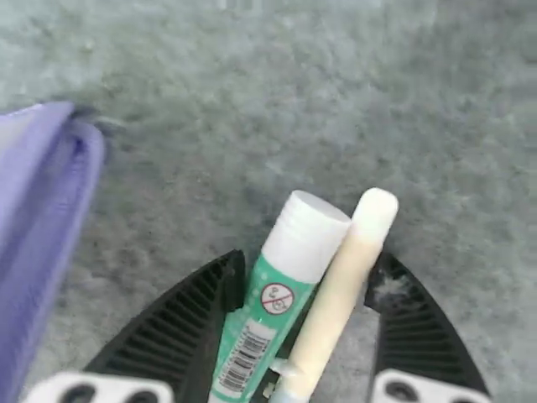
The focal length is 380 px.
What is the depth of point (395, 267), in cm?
11.2
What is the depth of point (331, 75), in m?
0.117
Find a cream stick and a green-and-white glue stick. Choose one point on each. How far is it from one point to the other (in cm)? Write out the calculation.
Cream stick: pixel (348, 261), depth ≈ 11.8 cm
Green-and-white glue stick: pixel (285, 278), depth ≈ 11.2 cm
Difference in the image plane ≈ 2.0 cm
Depth difference = 11.8 - 11.2 = 0.6 cm
Straight-line distance = sqrt(difference in the image plane^2 + depth difference^2) = sqrt(2.0^2 + 0.6^2) = 2.1 cm
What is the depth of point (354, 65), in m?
0.115
